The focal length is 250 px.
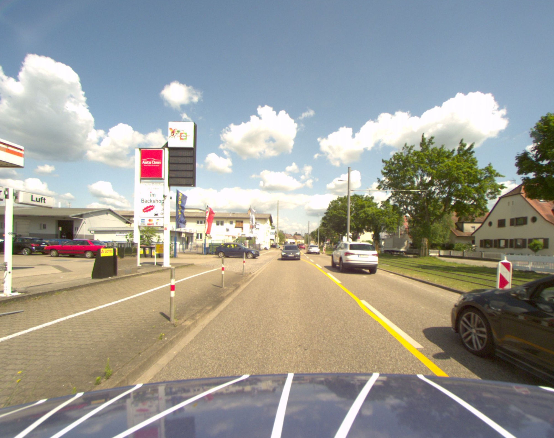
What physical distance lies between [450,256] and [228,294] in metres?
38.7

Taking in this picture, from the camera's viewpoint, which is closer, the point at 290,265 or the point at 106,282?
the point at 106,282

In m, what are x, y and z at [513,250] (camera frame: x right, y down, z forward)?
(31.24, 4.15, 31.13)

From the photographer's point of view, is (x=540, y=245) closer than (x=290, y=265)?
No

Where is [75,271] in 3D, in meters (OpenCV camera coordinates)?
(-9.78, 2.64, 12.72)

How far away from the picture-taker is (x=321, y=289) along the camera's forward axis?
8509 millimetres

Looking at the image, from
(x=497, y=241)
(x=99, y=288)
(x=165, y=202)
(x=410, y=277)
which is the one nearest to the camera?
(x=99, y=288)

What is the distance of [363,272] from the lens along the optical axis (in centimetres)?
1090

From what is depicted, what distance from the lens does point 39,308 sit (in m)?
5.72

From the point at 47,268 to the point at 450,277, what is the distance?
21891mm

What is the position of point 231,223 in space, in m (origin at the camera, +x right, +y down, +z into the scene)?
(-10.38, 1.35, 59.27)

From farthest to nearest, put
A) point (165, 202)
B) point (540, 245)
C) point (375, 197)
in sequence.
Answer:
point (375, 197)
point (540, 245)
point (165, 202)

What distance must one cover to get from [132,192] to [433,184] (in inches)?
1282

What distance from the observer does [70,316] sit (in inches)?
202

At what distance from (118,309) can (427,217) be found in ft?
105

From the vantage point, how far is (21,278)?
1017cm

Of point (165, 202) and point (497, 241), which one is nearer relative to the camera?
point (165, 202)

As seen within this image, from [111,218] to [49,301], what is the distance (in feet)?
169

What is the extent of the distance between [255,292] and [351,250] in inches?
207

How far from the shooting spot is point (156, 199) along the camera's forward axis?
13.3 m

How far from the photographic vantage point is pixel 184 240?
36602 millimetres

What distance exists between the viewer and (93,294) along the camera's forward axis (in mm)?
7162

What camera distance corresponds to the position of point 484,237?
3640 cm
